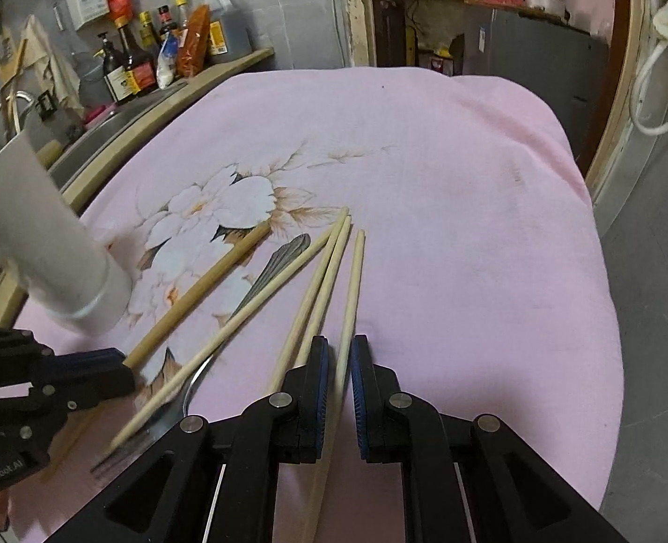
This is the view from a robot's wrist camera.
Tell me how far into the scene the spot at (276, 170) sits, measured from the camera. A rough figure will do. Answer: 21 cm
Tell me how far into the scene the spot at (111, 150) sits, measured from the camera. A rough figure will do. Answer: 33 cm
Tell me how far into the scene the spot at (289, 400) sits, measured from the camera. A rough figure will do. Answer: 8 cm
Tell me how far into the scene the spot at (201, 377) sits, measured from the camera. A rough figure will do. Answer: 12 cm
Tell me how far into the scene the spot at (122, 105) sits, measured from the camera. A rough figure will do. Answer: 57 cm
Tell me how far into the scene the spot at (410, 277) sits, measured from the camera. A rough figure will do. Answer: 14 cm
